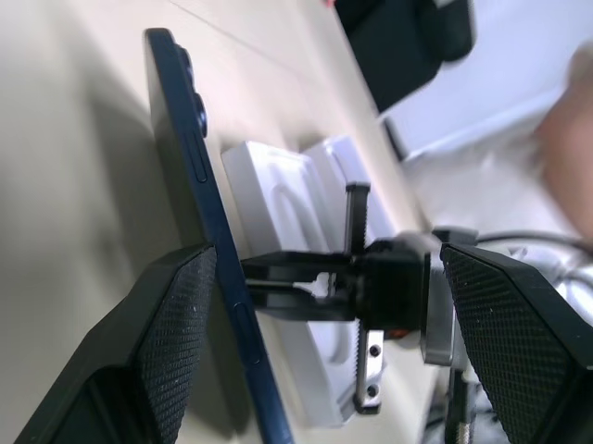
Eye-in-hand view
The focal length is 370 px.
depth from camera for the spot at pixel [257, 132]
approximately 0.264 meters
Depth of the spot at pixel [456, 265] from the viewer?
approximately 0.097 meters
Depth difference? the spot at pixel [100, 238] vs. the spot at pixel [66, 376].
approximately 0.079 meters
Is the spot at pixel [521, 180] more distant from the camera than 1 meter?
no
Say which is nearer to the lens: the spot at pixel [92, 262] or the spot at pixel [526, 299].
the spot at pixel [526, 299]
Estimate, in the real 3D scene, the distance from the spot at pixel [100, 238] to the spot at pixel [526, 299].
approximately 0.135 meters
